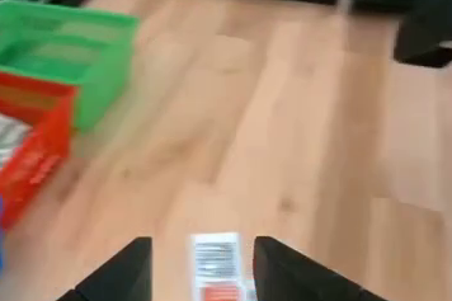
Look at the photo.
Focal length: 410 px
Ignoring the half of the frame that the part of the green bin at 39,41 is missing from, which half remains to look at, right or left?
=> left
If the camera were level and pointing due south, would the green bin at 39,41 be toward the west or east?
=> east
